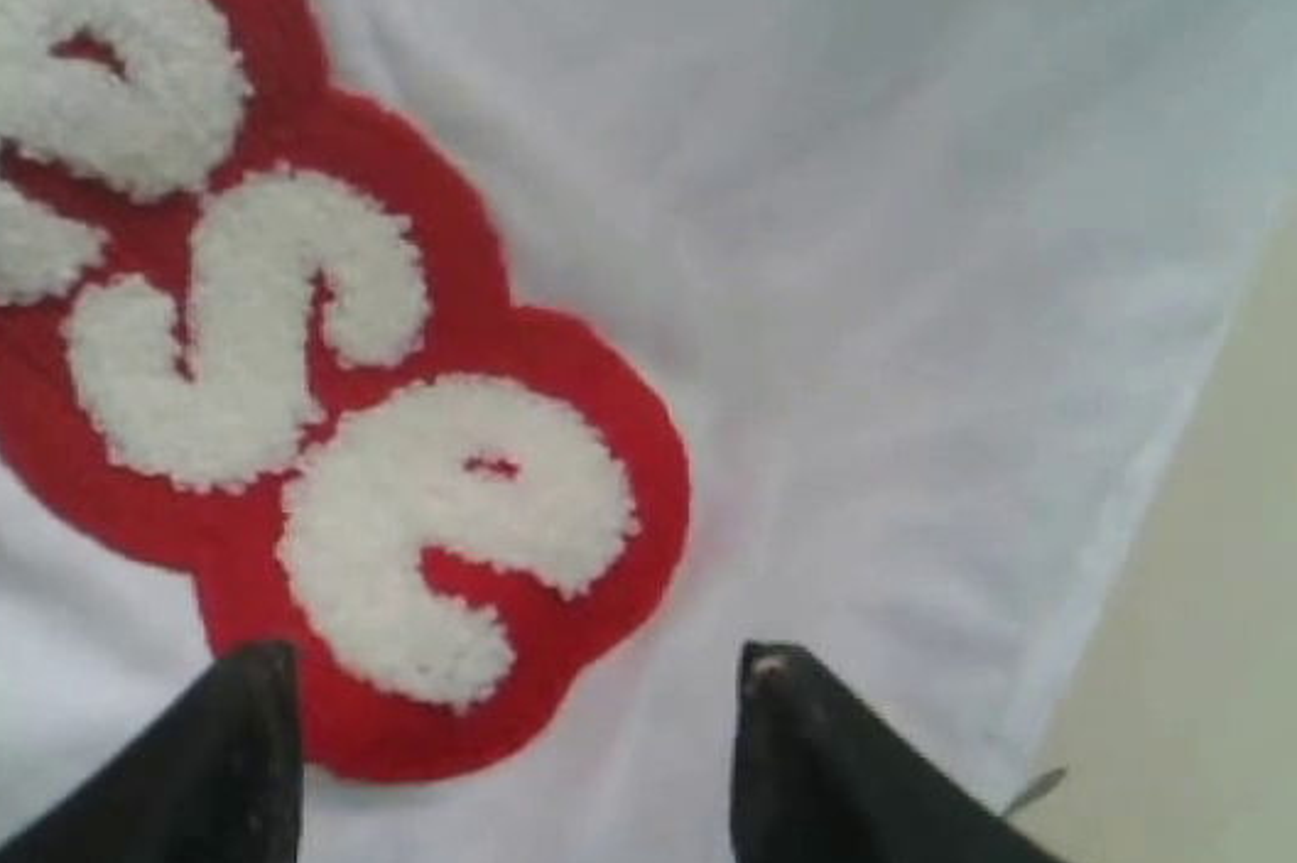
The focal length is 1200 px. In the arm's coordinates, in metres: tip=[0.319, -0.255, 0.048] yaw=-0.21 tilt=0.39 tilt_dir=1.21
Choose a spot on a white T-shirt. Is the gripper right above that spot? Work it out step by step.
White T-shirt: pixel (905, 170)
Spot straight below the gripper: (507, 663)
Gap right in the image ≈ 0.058 m
Gap up in the image ≈ 0.069 m
Image right, in the arm's axes = (cos(yaw), sin(yaw)) = (cos(-0.21), sin(-0.21)) = (0.978, -0.208)
Image up, in the arm's axes = (-sin(yaw), cos(yaw)) = (0.208, 0.978)
Move = gap right × image right + gap up × image up = 0.058 × (0.978, -0.208) + 0.069 × (0.208, 0.978) = (0.071, 0.055) m
Target = tip + move = (0.319, -0.255) + (0.071, 0.055) = (0.390, -0.200) m
Distance to move = √(0.071² + 0.055²) = 0.090 m
Lined up (within 0.02 m)? 0.090 ≥ 0.02, so no
